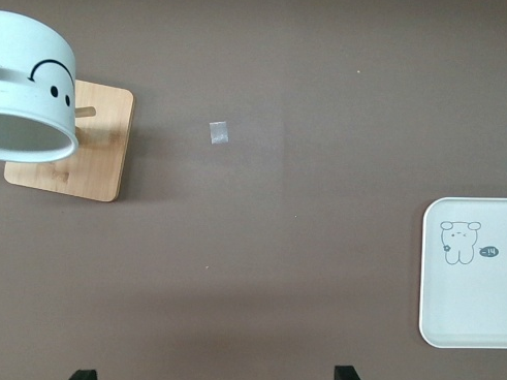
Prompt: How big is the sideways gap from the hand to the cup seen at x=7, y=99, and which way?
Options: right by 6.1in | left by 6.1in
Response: left by 6.1in

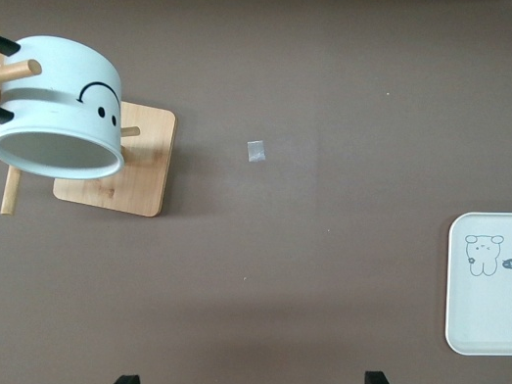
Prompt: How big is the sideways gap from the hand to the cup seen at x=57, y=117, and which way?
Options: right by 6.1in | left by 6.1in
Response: left by 6.1in

